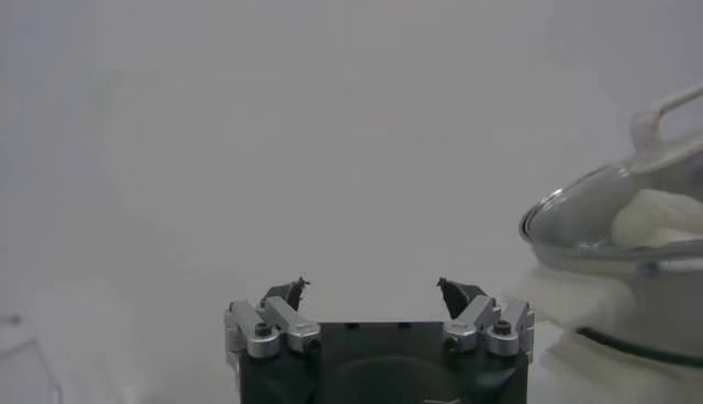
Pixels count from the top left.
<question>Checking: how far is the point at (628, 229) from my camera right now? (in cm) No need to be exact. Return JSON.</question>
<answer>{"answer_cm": 35}</answer>
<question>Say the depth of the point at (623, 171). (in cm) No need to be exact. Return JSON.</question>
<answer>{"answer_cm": 40}</answer>
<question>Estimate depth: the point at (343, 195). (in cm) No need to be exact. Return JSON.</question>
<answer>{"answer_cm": 51}</answer>
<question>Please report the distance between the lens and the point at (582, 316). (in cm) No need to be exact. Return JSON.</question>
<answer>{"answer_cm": 24}</answer>
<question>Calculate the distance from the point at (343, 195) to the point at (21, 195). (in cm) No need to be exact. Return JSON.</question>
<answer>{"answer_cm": 41}</answer>
